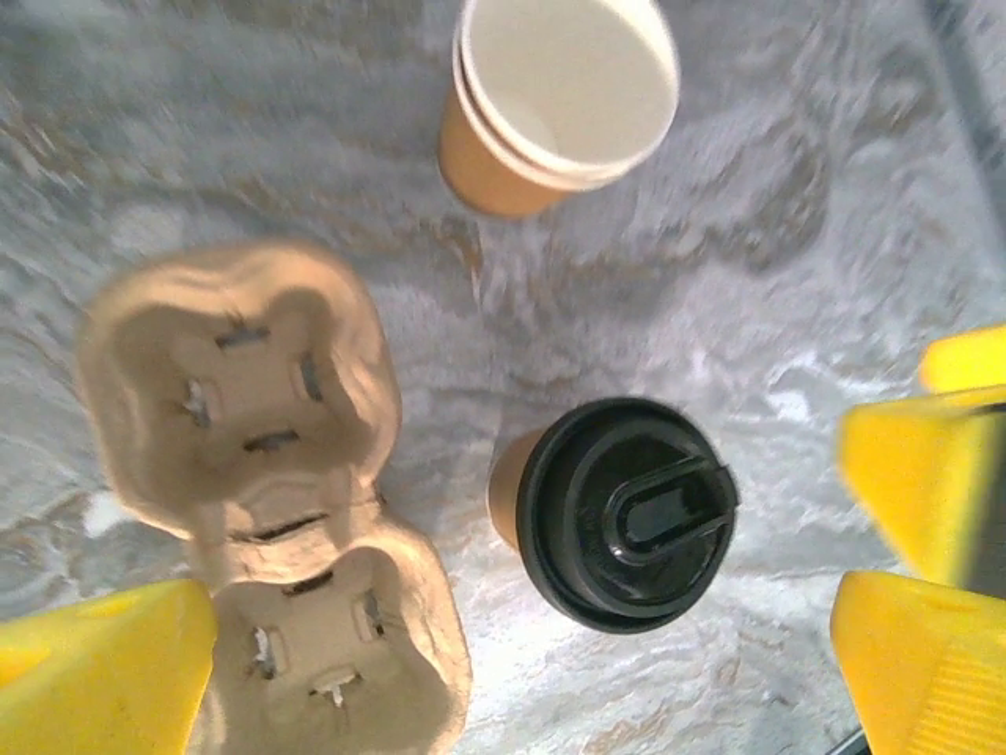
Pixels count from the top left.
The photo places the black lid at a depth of 21.9 cm.
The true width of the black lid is 8.1 cm.
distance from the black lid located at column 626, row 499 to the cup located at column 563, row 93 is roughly 15.0 cm
